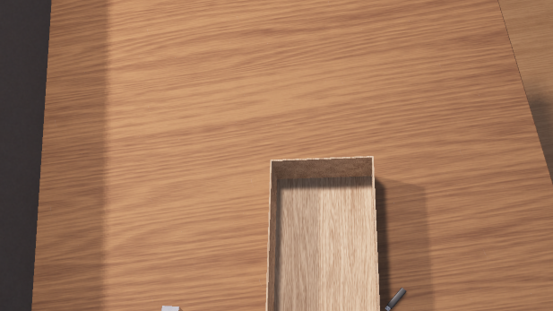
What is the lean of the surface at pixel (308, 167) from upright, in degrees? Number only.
0
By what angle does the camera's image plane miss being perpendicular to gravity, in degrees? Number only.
29
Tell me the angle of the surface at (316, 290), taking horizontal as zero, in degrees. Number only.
0
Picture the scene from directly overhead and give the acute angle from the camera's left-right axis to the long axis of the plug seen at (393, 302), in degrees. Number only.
47
